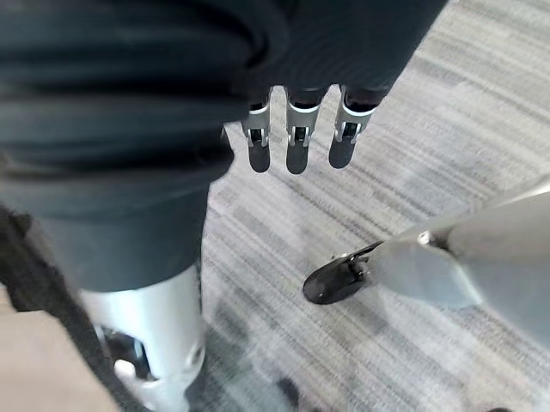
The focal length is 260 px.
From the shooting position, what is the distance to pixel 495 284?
133 mm

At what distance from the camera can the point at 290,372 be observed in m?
0.468

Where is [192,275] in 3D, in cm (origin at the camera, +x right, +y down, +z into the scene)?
(-1.9, 1.5, 6.5)

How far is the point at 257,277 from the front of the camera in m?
0.521

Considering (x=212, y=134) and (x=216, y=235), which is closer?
(x=212, y=134)

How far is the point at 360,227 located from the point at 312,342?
0.236 m

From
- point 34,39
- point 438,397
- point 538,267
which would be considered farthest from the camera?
point 438,397

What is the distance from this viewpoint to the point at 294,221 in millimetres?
539

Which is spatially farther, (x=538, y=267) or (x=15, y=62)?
(x=538, y=267)

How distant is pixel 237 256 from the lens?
54.0 centimetres

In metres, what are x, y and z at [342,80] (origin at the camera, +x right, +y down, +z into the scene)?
(0.021, -0.039, 0.075)

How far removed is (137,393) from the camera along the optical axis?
0.071 metres

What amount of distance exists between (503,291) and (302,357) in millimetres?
411

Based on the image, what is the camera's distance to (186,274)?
6.3 centimetres

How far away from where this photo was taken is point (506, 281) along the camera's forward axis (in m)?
0.125

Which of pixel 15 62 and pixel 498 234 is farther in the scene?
pixel 498 234

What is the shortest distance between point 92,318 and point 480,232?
17.4 centimetres

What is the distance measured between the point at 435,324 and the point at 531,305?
1.358 ft

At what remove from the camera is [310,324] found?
0.484m

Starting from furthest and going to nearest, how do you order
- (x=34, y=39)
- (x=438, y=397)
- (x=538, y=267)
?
(x=438, y=397) > (x=538, y=267) > (x=34, y=39)

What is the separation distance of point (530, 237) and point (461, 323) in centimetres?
45.0

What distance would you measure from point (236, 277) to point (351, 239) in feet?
0.791

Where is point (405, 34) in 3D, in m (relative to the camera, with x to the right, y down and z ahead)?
(0.033, -0.044, 0.063)
